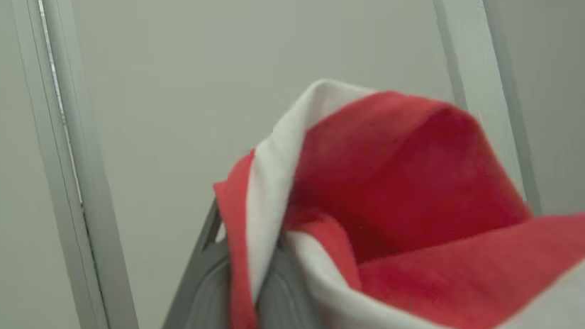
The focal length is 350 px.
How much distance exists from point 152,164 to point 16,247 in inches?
7.45

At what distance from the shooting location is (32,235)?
0.365 meters

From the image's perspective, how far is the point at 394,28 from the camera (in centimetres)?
82.5

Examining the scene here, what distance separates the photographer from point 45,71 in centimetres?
38.1

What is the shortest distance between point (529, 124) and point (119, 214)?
35.97 inches

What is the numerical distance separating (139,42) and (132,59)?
0.027m

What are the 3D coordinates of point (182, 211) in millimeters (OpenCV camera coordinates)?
(-158, 68, 483)

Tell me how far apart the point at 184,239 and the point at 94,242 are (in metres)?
0.119

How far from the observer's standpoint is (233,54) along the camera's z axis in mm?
554

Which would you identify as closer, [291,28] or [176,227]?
[176,227]

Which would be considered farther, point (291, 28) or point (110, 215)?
point (291, 28)

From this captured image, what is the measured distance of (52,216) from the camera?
382 millimetres

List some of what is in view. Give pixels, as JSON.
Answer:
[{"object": "garment", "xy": [399, 212]}]

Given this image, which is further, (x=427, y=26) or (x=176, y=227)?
(x=427, y=26)

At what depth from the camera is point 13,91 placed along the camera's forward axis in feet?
1.219

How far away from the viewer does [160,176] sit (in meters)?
0.469

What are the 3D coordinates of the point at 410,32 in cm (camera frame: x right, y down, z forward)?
(27.5, -31.0, 85.8)

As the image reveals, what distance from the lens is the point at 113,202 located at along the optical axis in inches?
16.83
